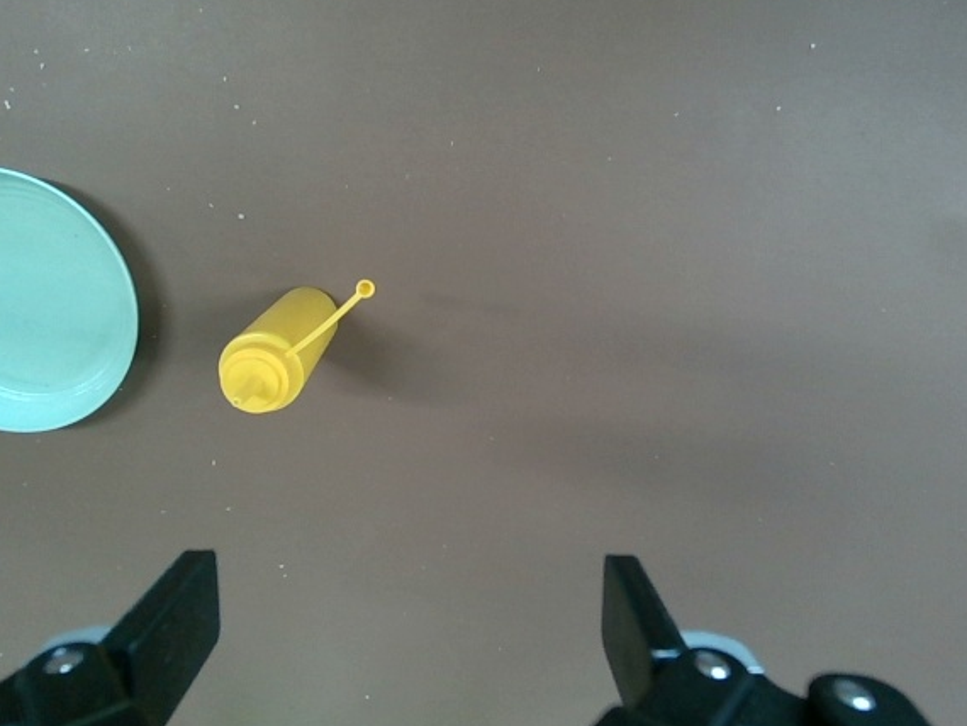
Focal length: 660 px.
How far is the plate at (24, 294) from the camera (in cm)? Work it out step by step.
Physical size ≈ 19.5 cm
Opposite edges: (26, 175), (26, 431)
Apparent size = 431 - 175 = 256 px
Distance from the camera = focal length × physical size / apparent size = 660 × 19.5 / 256 = 50.3 cm
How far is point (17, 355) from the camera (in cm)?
50.8
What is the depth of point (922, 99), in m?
0.46
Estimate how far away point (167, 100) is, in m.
0.46
